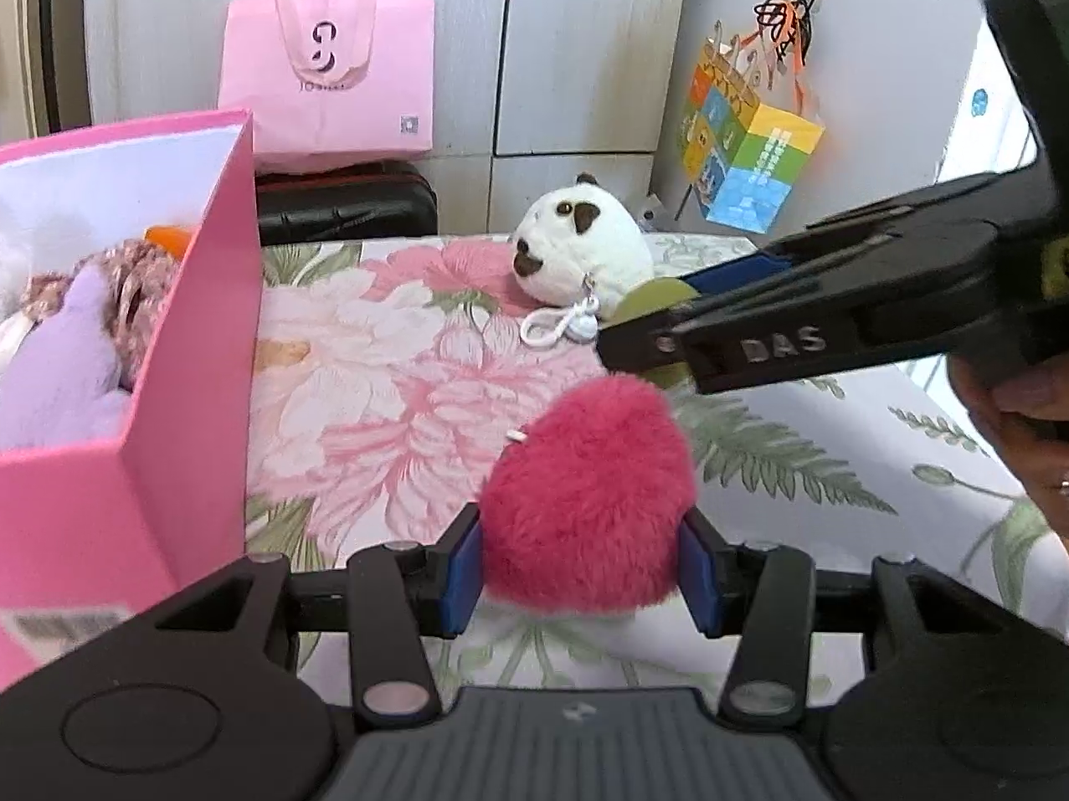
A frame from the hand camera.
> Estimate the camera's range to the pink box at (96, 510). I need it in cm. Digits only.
10.1
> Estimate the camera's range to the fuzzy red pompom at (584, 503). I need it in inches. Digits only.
5.1
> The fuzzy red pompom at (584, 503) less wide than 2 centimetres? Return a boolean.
false
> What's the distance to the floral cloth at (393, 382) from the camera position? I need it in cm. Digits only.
29.9
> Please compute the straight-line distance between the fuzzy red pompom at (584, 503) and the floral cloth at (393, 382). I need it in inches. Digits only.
7.6
